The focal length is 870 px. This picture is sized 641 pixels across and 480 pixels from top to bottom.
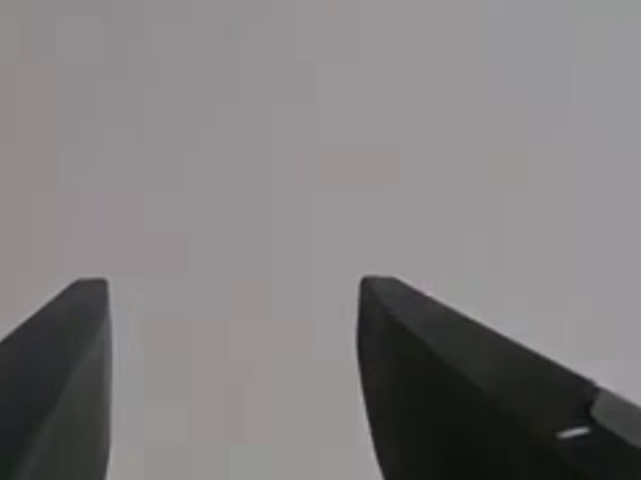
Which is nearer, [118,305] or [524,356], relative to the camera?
[524,356]

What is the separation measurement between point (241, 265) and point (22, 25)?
0.349ft

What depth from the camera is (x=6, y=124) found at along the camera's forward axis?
25.0cm

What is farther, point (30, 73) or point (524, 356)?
point (30, 73)

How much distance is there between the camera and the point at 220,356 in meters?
0.267

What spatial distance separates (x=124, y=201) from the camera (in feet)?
0.870

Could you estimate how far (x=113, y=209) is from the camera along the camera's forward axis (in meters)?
0.262

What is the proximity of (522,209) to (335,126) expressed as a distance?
0.093 m

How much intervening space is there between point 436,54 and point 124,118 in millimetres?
161

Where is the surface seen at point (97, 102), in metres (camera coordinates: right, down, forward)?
(-0.073, -0.045, 0.272)

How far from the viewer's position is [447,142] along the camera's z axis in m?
0.366

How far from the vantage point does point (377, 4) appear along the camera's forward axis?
37.4 centimetres

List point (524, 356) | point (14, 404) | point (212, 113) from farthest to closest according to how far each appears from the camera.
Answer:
point (212, 113)
point (524, 356)
point (14, 404)

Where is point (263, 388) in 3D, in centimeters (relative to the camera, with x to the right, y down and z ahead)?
(-1.9, 4.5, 27.2)

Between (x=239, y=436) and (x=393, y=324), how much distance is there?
0.571 feet

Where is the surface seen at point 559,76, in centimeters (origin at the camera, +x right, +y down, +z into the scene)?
(11.0, -7.9, 43.2)

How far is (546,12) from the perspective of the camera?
1.463 feet

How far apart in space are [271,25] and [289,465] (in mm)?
163

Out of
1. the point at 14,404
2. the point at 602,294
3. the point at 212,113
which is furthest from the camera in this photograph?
the point at 602,294

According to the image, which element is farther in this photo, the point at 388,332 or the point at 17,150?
the point at 17,150

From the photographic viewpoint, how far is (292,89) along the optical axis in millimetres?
326

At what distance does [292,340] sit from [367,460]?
4.3 centimetres

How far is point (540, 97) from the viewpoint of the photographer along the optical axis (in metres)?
0.415
